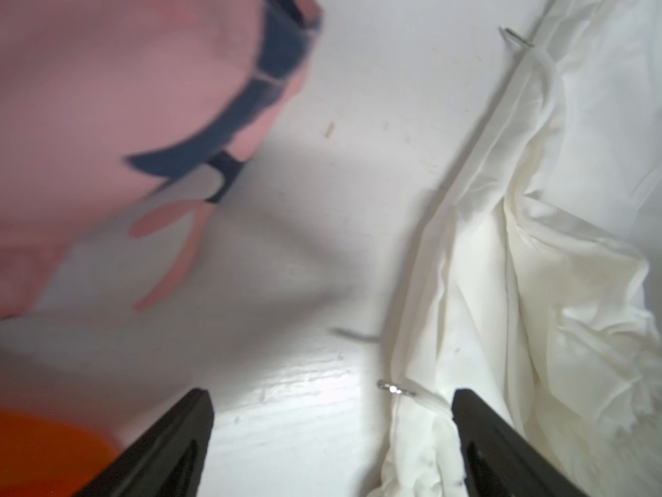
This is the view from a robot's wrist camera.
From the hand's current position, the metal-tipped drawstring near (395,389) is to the right.
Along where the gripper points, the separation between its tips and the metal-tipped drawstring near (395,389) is 0.03 meters.
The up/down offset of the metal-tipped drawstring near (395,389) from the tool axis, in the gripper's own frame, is 0.03 meters down.
